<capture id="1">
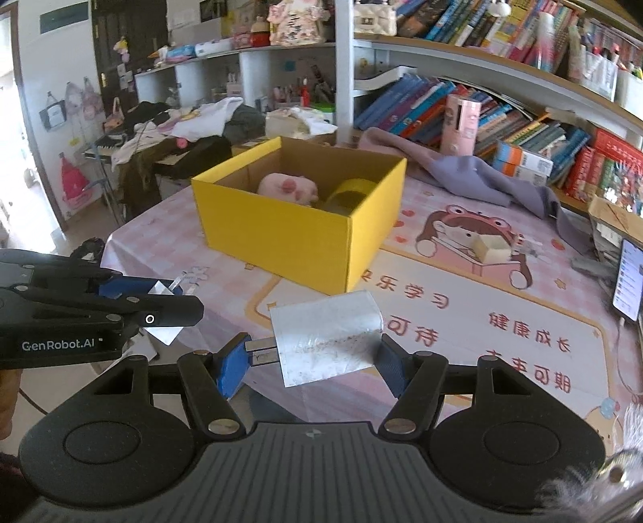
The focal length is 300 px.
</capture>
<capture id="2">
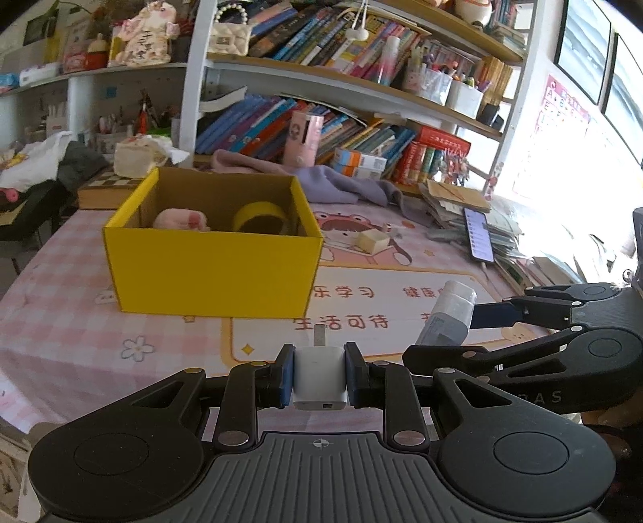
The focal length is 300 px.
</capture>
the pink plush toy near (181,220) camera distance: 371mm
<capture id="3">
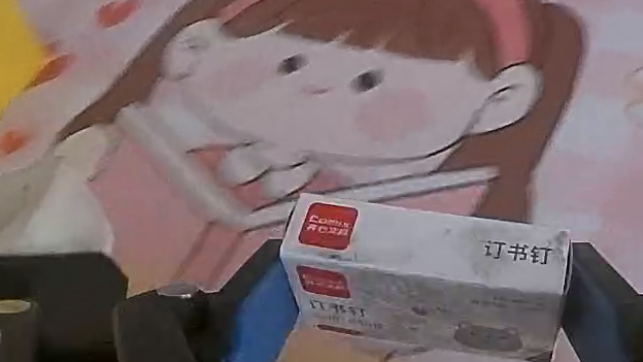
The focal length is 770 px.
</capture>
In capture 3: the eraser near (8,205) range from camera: 155mm
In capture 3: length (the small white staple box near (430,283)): 49mm
